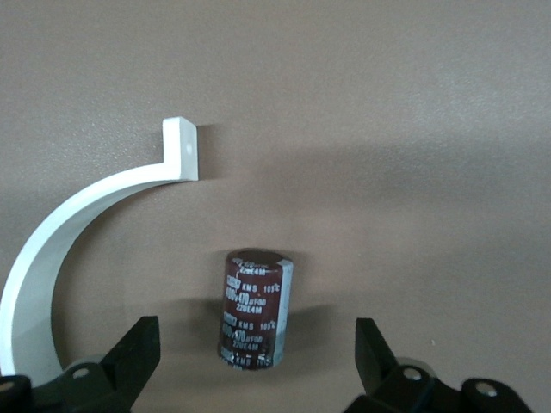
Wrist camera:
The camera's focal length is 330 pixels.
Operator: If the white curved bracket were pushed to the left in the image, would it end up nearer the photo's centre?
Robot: no
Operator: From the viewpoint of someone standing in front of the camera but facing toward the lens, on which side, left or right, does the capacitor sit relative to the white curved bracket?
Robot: left
